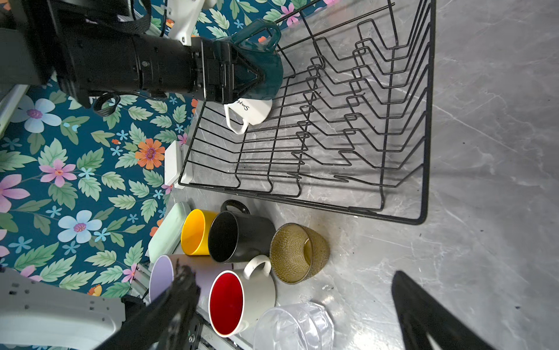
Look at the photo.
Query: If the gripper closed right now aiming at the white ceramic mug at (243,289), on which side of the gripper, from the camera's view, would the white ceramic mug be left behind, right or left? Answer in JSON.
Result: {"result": "left"}
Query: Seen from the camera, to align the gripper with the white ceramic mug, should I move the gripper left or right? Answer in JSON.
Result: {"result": "left"}
